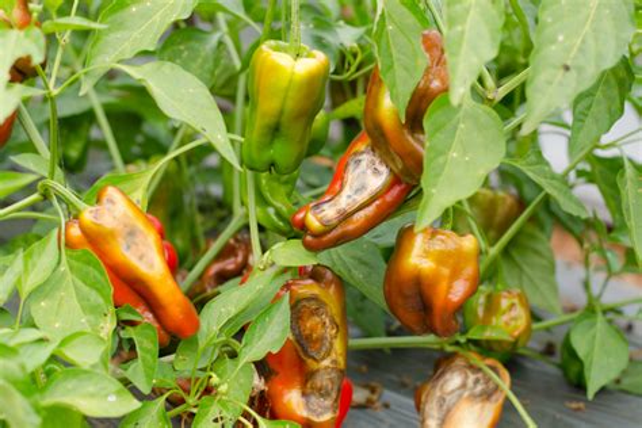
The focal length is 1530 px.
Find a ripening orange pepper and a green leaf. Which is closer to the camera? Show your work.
Ripening orange pepper: at (137, 258), depth ~ 116.5 cm
Green leaf: at (457, 153), depth ~ 103.5 cm
Depths: 103.5 < 116.5
Closer to the camera: green leaf
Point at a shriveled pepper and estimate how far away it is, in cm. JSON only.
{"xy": [412, 129], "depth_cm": 114.5}
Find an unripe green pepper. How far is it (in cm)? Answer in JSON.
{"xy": [282, 106], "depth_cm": 118.1}
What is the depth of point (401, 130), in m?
1.140
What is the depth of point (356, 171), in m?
1.188
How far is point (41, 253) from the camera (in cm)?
109.4
